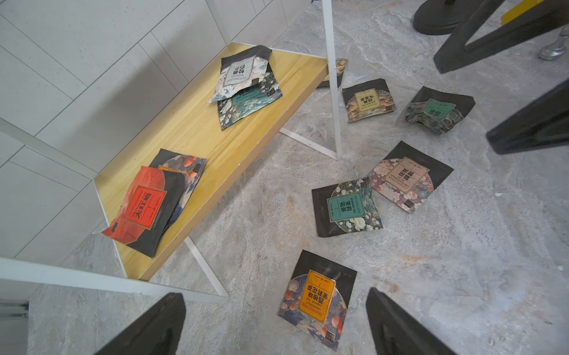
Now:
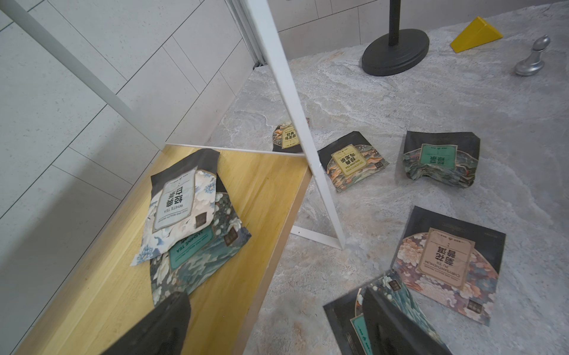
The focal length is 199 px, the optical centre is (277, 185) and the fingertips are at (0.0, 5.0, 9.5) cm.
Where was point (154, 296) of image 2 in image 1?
[220, 118]
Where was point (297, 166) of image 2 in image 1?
[320, 64]
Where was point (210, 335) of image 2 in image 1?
[247, 137]
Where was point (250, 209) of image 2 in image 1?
[284, 83]
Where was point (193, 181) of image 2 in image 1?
[252, 62]
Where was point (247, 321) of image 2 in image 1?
[268, 134]
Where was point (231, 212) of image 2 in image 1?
[273, 82]
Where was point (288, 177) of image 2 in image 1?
[313, 69]
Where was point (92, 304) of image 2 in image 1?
[179, 123]
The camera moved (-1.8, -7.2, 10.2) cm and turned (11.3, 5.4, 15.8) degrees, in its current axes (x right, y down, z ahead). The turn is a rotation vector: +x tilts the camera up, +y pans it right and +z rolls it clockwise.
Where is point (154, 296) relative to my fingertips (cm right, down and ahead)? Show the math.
Match in image 1: (220, 118)
Lens distortion: small, but non-square pixels can throw off triangulation
Estimated depth: about 12.5 cm
Right of the camera: about -7.7 cm
Down from the camera: about 6.5 cm
Offset = (right, down, depth) - fingertips = (-7.7, 6.5, 12.5) - (0.0, 5.0, 9.5) = (-7.7, 1.5, 3.0) cm
Between the fingers? no
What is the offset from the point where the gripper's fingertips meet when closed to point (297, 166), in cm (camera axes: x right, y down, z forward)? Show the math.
Match in image 1: (320, 64)
Lens distortion: small, but non-square pixels can throw off triangulation
Estimated depth: about 13.5 cm
Right of the camera = (x - centre x) * depth / focal length = (297 - 277) * 13.5 / 199 = 1.4 cm
Down from the camera = (y - centre y) * depth / focal length = (166 - 185) * 13.5 / 199 = -1.3 cm
Offset = (right, down, depth) - fingertips = (1.4, -1.3, 13.5) - (0.0, 5.0, 9.5) = (1.4, -6.3, 4.0) cm
Between the fingers? no
